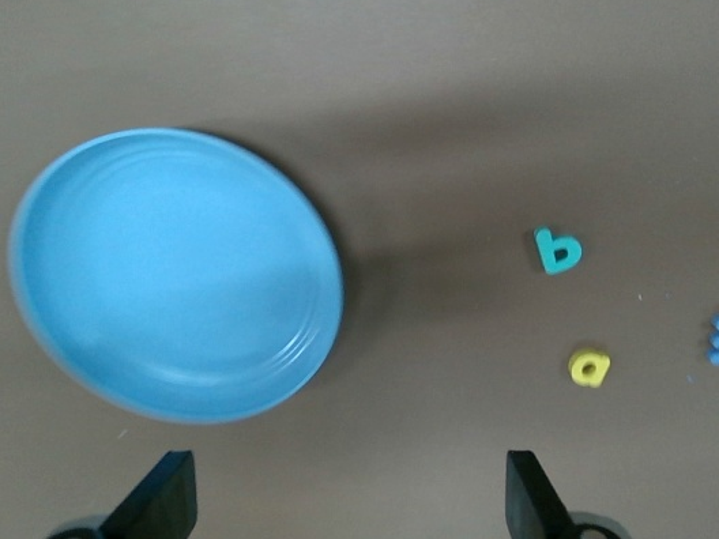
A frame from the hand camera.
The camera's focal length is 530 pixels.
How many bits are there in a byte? Eight bits.
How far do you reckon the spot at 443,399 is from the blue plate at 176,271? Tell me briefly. 205 mm or so.
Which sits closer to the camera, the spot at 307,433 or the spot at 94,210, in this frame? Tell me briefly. The spot at 94,210.
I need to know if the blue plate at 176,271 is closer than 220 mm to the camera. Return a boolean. false
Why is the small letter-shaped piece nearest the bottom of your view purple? It isn't purple; it's yellow.
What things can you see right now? I can see a round dish, two small letter-like pieces, part of another small piece at the right edge, and my two gripper fingers, all over a plain surface.
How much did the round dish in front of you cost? I can't tell its price from a photo.
